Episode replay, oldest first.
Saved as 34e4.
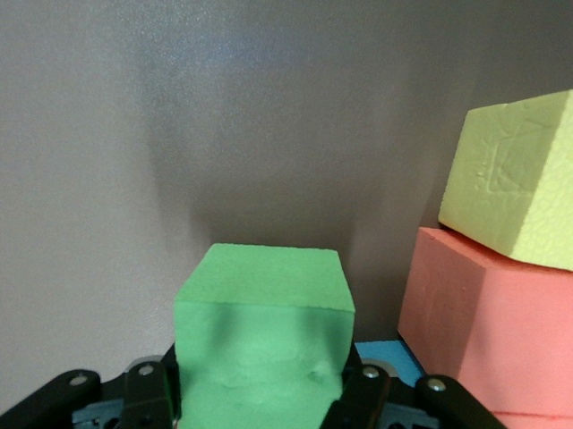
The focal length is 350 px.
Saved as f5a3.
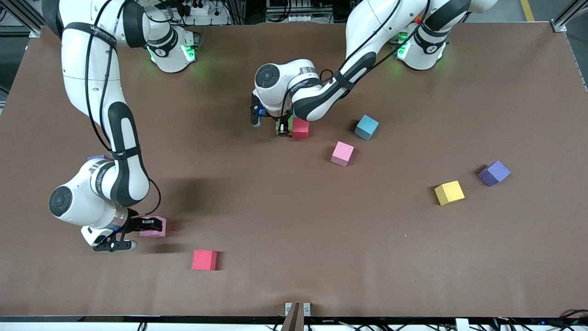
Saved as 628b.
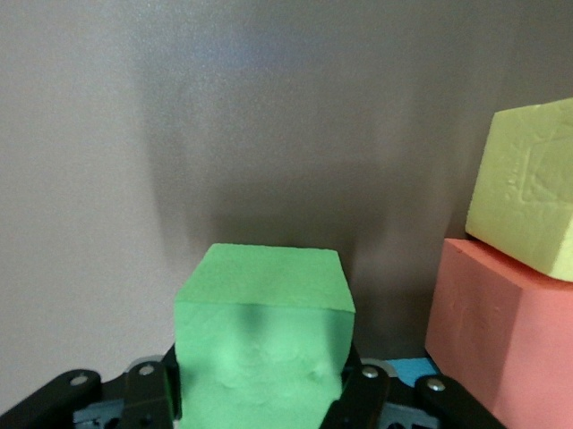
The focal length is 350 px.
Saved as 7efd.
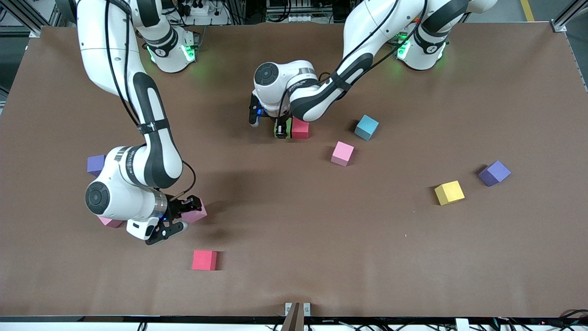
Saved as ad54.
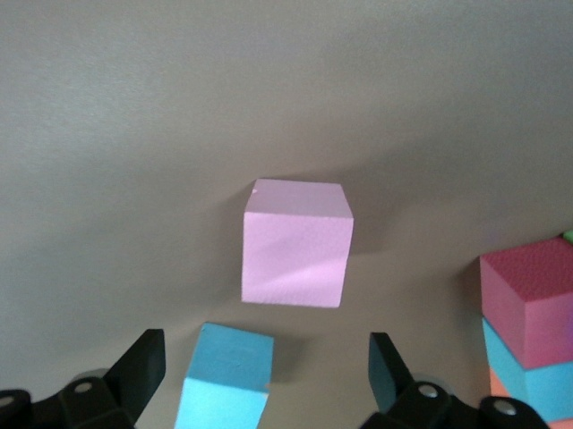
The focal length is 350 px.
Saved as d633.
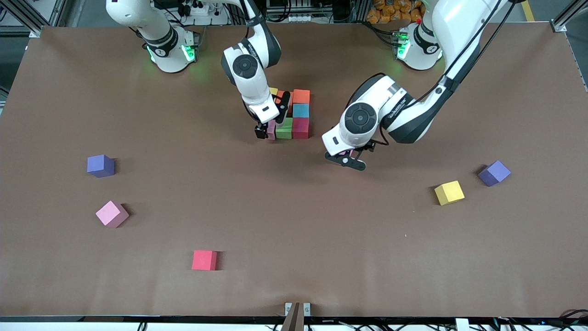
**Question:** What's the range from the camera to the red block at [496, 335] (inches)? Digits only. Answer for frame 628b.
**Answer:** 5.0

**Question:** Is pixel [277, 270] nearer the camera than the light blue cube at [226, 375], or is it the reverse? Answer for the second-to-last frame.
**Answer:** pixel [277, 270]

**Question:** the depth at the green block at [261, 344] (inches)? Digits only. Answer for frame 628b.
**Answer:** 4.5

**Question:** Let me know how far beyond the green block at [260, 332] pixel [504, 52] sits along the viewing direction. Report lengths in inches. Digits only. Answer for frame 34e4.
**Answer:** 2.0

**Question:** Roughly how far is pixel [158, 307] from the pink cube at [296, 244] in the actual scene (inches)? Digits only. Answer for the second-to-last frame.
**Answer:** 6.4

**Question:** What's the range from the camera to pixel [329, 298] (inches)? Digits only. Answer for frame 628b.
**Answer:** 4.7

